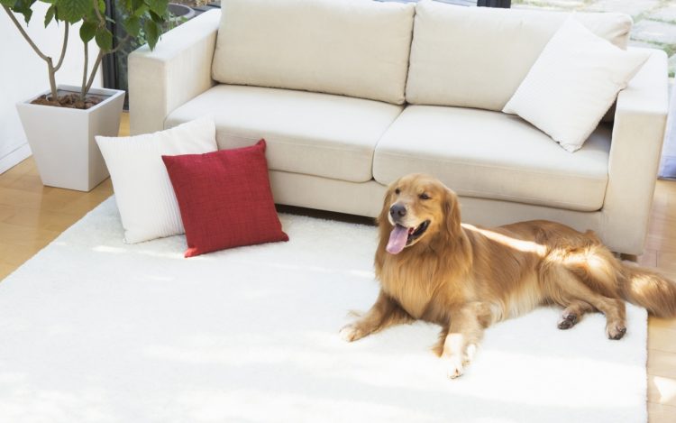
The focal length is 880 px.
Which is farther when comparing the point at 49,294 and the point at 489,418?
the point at 49,294

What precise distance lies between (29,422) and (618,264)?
2.00 metres

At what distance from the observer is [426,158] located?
3.35 meters

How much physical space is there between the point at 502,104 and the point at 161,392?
196cm

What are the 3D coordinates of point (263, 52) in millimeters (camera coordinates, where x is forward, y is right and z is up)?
(3893, -330, 704)

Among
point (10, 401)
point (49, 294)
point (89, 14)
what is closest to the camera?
point (10, 401)

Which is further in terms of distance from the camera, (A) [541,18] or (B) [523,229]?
(A) [541,18]

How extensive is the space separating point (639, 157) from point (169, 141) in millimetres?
1790

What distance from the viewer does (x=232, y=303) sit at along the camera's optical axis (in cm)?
300

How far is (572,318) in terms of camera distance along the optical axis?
9.72 feet

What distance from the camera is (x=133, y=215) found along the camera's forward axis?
3.38 meters

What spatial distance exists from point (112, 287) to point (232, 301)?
1.42 ft

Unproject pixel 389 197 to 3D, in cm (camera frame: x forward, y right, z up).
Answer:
(288, 17, 5)

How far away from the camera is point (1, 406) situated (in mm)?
2422

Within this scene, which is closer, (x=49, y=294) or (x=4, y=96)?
(x=49, y=294)

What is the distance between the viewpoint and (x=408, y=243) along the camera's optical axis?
9.31ft

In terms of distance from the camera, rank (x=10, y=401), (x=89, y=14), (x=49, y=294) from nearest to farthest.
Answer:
(x=10, y=401) < (x=49, y=294) < (x=89, y=14)

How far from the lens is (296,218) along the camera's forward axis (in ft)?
12.0

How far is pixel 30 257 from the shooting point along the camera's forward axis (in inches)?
129

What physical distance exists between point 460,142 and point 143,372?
4.98 feet

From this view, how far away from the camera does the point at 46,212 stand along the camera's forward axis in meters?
3.63

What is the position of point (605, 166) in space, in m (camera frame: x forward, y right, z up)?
(3.28, 1.00, 0.17)

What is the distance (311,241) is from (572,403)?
4.22 ft
